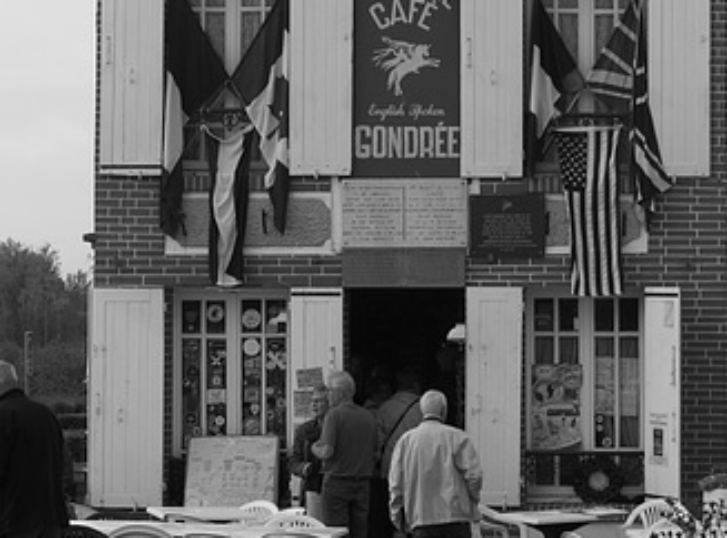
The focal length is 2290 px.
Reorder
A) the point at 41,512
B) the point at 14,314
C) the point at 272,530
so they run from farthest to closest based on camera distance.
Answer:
the point at 14,314
the point at 272,530
the point at 41,512

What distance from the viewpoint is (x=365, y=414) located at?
16.1 meters

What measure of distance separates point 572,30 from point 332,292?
3081mm

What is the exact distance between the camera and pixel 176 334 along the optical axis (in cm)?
1972

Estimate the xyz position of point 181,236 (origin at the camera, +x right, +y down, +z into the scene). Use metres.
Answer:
(-1.53, -0.27, 19.39)

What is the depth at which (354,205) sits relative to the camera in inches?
760

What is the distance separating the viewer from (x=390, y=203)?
19302mm

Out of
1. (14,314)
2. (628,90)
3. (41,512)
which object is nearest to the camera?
(41,512)

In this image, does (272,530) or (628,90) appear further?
(628,90)

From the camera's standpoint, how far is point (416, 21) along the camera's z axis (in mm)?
19435

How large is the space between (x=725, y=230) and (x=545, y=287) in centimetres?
161

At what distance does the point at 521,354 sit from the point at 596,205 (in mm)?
1427

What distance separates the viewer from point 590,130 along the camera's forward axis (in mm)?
19287

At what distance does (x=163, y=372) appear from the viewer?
63.8 ft

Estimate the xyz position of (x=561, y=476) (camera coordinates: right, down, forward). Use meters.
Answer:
(1.70, 1.78, 19.62)

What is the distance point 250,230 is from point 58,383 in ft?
66.4

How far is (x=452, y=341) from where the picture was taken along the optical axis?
65.1ft

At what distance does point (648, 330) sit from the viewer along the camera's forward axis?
19.2m

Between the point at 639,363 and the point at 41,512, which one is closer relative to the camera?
the point at 41,512

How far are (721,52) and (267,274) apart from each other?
4292mm

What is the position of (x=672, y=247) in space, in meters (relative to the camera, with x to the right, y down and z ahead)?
(2.62, -0.18, 19.29)

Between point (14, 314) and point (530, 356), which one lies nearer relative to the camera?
point (530, 356)

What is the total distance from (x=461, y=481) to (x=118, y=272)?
17.5 ft
